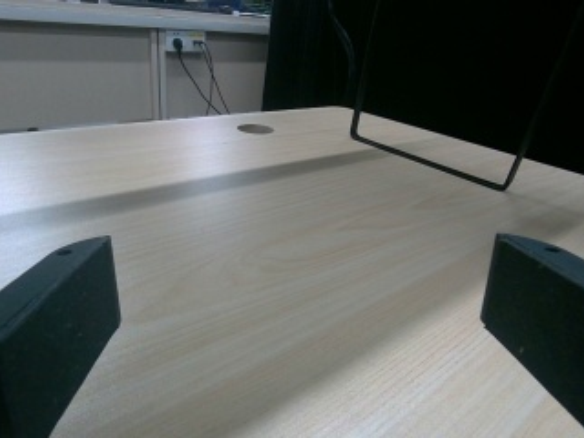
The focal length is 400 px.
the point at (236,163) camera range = 17 inches
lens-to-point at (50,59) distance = 51 inches
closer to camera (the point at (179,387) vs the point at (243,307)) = the point at (179,387)
